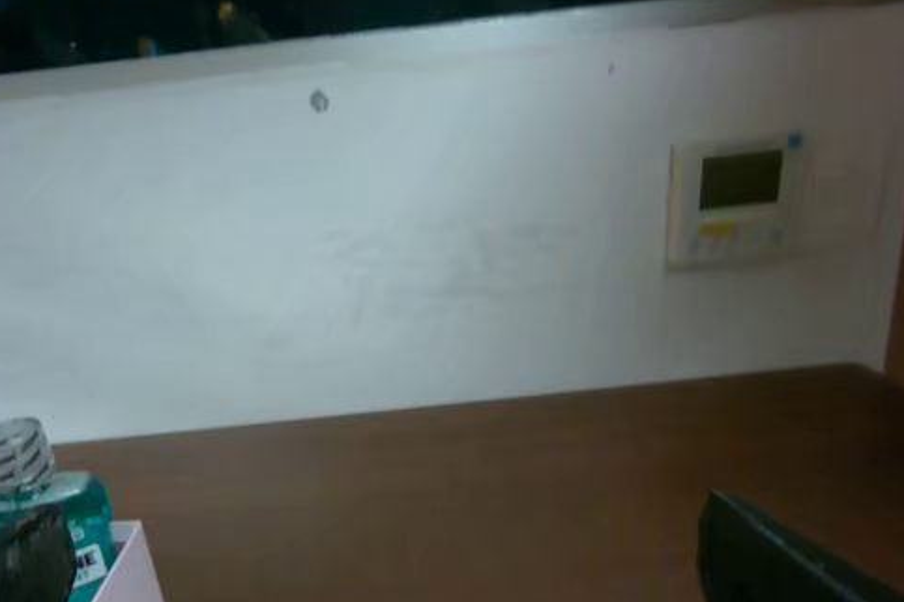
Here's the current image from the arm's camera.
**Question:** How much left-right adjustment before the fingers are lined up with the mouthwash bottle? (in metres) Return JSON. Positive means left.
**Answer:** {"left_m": 0.190}

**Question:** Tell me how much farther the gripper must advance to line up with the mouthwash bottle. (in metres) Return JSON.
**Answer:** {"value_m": 0.197}

